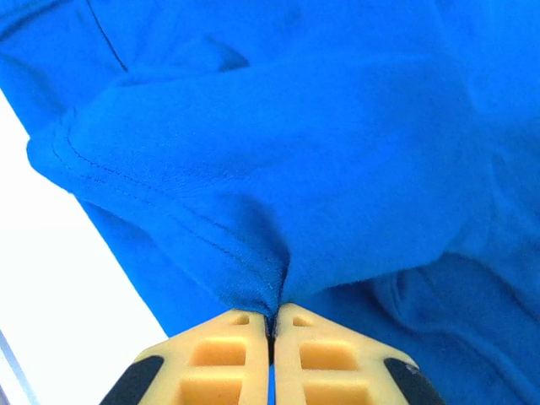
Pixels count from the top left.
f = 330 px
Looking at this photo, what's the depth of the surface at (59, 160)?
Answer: 12.5cm
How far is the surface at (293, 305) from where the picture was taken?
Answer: 8.9cm
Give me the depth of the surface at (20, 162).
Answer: 17.0cm
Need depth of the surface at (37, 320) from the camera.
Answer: 15.7cm
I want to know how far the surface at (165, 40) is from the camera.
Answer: 16.4cm
